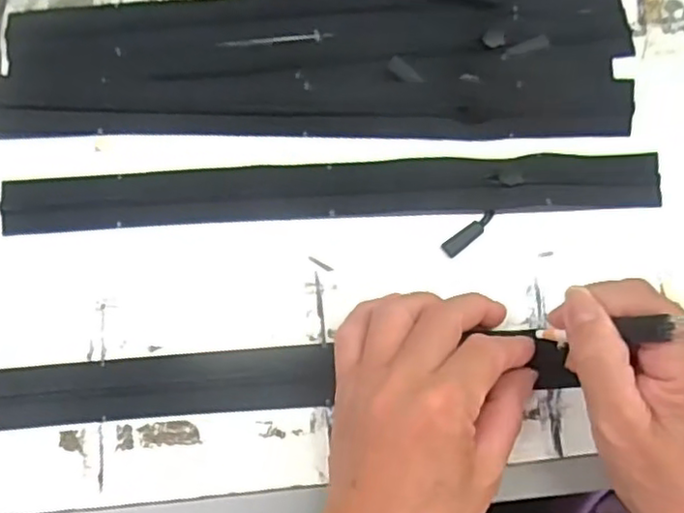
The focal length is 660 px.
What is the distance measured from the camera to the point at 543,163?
0.36m

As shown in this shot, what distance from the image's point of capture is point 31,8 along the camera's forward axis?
37.9cm

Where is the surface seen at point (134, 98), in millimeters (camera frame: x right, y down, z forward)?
(-116, -88, 367)

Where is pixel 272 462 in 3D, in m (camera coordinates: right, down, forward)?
(-0.035, 0.103, 0.331)

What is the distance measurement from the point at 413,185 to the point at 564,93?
9.8 centimetres

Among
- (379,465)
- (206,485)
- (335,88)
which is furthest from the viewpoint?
(335,88)

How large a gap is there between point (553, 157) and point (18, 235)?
11.50 inches

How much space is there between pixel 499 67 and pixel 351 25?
87 mm

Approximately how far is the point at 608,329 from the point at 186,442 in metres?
0.21

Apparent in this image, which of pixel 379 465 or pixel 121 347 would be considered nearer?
pixel 379 465

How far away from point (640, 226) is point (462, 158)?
10.2cm

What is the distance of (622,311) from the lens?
0.29m

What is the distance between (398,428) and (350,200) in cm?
13.2

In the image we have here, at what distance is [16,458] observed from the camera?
0.33 metres

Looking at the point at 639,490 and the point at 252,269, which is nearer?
the point at 639,490

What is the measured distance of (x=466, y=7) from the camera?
381 millimetres

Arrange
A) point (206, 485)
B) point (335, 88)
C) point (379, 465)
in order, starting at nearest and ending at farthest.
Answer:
point (379, 465)
point (206, 485)
point (335, 88)

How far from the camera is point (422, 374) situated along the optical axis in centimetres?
28.6

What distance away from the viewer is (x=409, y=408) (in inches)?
10.79

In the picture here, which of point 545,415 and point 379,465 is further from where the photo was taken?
point 545,415

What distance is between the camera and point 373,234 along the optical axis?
0.35m

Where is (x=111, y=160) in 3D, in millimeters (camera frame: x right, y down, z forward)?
(-127, -53, 362)

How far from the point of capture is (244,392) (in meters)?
0.34
